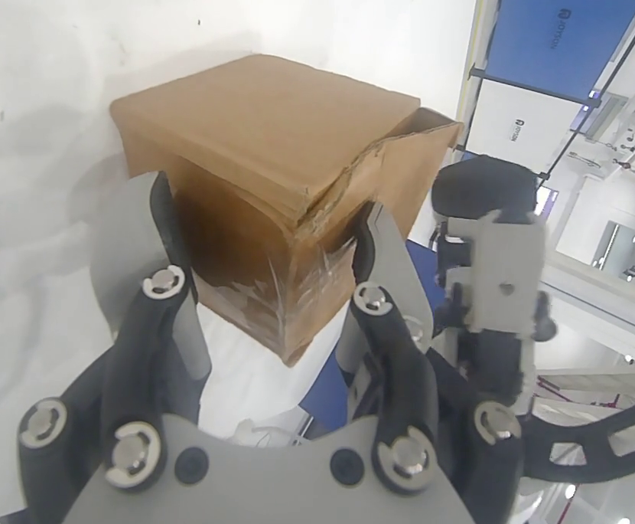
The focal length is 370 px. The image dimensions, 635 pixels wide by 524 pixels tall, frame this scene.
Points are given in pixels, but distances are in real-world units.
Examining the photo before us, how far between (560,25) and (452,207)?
11.662ft

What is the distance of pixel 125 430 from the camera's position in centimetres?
6.2

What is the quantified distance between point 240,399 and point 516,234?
0.326m

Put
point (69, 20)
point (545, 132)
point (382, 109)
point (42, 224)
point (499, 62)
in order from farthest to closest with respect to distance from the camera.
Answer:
point (545, 132), point (499, 62), point (382, 109), point (42, 224), point (69, 20)

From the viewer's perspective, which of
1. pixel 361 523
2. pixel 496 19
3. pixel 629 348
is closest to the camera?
pixel 361 523

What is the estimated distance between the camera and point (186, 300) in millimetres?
89

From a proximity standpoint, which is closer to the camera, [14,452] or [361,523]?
[361,523]

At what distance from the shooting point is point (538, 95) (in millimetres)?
3432

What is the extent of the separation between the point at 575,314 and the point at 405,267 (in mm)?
6426

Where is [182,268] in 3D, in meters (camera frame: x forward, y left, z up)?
(0.095, 0.036, -0.002)

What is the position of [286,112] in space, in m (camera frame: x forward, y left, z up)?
(0.119, 0.010, 0.050)

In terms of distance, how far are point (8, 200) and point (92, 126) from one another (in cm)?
3.5

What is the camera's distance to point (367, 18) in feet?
0.759

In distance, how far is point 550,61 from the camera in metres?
3.053

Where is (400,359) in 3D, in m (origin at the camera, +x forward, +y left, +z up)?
(0.083, -0.017, -0.020)

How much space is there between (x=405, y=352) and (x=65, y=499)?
6.9cm

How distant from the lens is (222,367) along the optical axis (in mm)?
302

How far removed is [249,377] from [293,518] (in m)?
0.328

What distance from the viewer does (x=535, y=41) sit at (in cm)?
296.3

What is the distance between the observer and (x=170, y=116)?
0.108m

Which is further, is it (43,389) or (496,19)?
(496,19)

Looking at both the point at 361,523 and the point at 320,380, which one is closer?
the point at 361,523

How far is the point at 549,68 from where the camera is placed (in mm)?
3122
